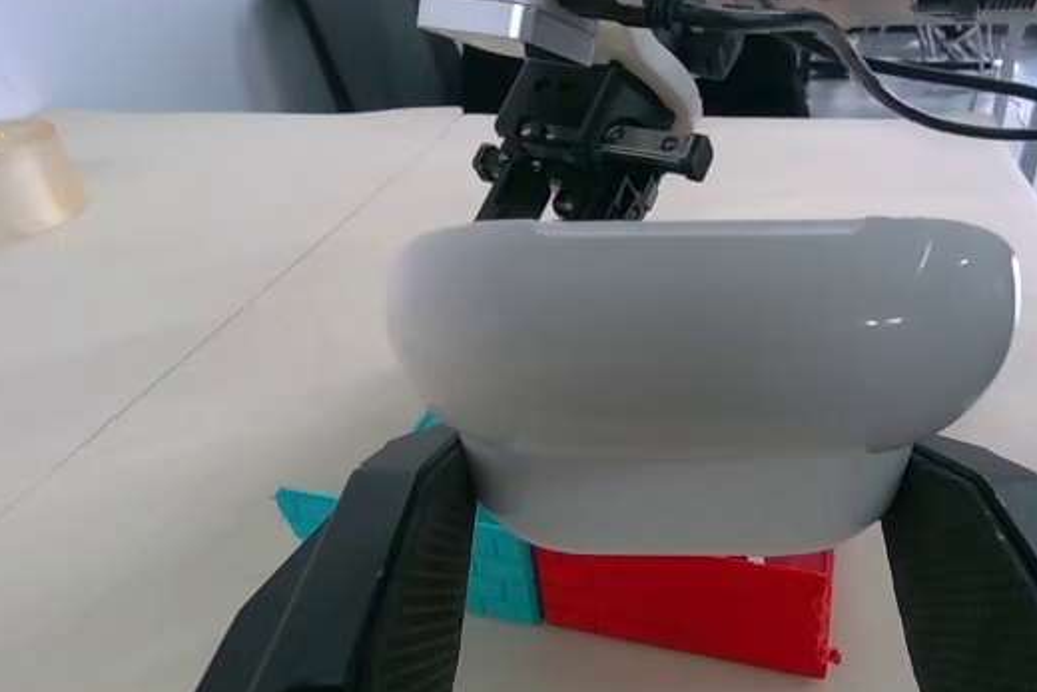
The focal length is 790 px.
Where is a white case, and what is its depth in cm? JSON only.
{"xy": [706, 385], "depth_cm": 7.3}
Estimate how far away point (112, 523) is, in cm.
29.7
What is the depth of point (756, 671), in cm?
22.6
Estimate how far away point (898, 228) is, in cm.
7.5
